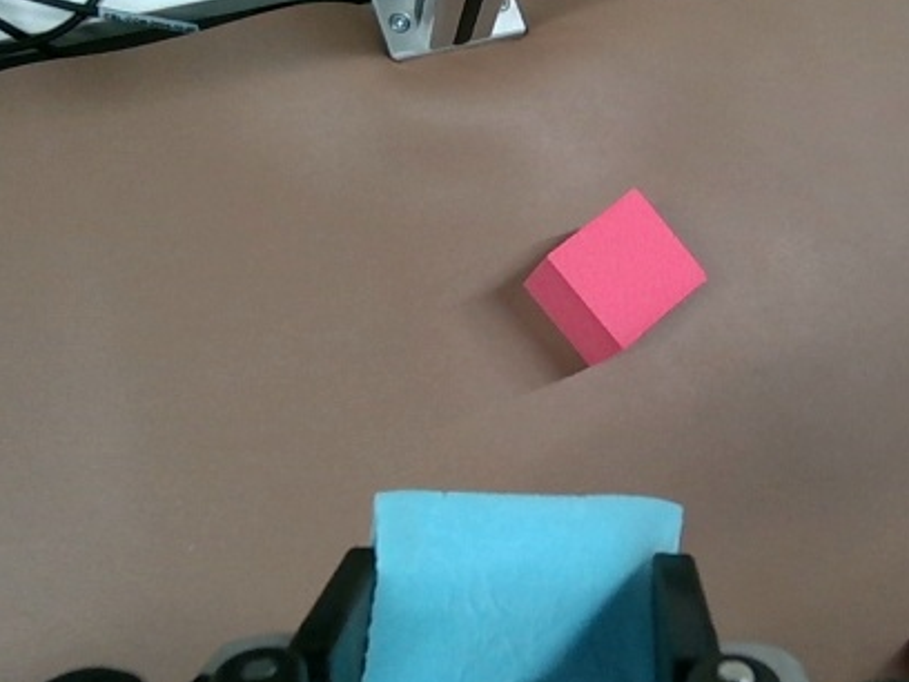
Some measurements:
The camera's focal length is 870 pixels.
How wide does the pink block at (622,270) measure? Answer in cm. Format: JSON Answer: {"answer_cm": 7.7}
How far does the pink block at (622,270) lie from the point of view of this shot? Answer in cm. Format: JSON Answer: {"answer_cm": 42.8}
